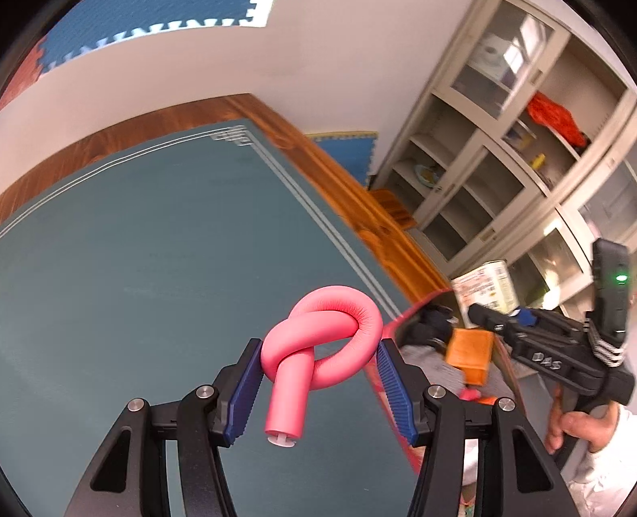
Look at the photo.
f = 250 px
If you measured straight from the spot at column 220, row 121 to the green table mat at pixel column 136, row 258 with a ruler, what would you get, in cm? about 37.7 cm
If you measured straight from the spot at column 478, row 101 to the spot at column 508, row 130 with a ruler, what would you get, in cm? about 22.6 cm
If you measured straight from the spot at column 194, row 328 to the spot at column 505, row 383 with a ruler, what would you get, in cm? about 41.4 cm
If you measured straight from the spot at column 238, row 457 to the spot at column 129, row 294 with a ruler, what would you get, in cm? about 21.1 cm
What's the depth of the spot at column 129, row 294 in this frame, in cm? about 22.1 cm
